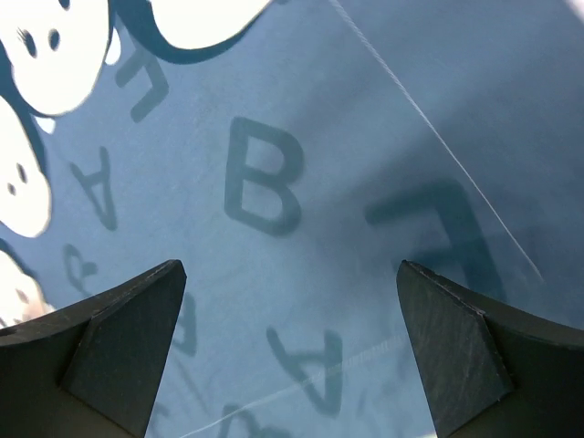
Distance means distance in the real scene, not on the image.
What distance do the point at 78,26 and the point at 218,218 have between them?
0.15m

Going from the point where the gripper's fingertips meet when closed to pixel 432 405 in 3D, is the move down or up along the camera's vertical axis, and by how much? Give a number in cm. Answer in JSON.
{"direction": "down", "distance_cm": 3.8}

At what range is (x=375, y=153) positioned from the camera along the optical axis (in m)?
0.15

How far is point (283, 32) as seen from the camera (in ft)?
0.50

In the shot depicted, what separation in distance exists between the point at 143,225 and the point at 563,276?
22.6 centimetres

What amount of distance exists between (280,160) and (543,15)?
0.11 metres

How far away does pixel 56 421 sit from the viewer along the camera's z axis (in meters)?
0.07

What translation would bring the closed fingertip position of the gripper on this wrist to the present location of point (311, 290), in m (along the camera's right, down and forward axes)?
(0.012, 0.017, 0.035)

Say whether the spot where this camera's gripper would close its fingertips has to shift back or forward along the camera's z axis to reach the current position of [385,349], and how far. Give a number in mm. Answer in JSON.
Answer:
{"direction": "forward", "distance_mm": 22}

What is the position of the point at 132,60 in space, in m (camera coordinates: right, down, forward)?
(-0.090, -0.091, 0.206)

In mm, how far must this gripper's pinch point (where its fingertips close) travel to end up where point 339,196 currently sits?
40

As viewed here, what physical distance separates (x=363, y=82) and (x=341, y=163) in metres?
0.03

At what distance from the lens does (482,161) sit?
0.422 feet

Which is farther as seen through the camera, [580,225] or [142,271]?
[142,271]

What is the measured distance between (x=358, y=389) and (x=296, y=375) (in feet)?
0.12

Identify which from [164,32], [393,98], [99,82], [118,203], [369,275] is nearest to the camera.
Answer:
[393,98]

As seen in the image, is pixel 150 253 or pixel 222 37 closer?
pixel 222 37

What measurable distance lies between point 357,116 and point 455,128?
3.8 centimetres

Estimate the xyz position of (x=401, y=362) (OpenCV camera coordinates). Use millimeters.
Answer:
(53, 68, 169)

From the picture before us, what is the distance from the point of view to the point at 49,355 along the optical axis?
6.9 cm

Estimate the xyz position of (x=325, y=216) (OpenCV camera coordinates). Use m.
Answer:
(0.017, 0.000, 0.168)

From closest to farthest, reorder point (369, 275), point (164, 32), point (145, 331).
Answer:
point (145, 331), point (369, 275), point (164, 32)

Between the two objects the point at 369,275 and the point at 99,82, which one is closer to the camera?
the point at 369,275

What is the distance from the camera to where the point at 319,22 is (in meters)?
0.14

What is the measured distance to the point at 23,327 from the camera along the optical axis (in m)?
0.08

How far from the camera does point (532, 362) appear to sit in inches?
2.53

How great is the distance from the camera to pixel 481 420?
0.08 meters
